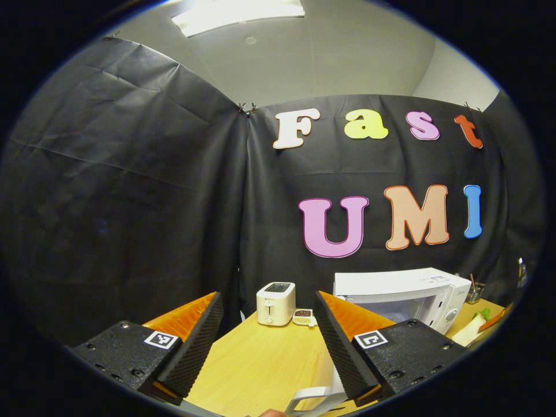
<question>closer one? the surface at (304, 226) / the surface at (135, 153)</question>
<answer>The surface at (135, 153)</answer>
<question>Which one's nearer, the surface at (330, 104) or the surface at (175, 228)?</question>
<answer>The surface at (175, 228)</answer>
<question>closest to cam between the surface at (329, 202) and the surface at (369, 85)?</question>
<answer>The surface at (329, 202)</answer>
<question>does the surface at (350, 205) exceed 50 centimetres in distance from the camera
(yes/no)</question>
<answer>Yes</answer>
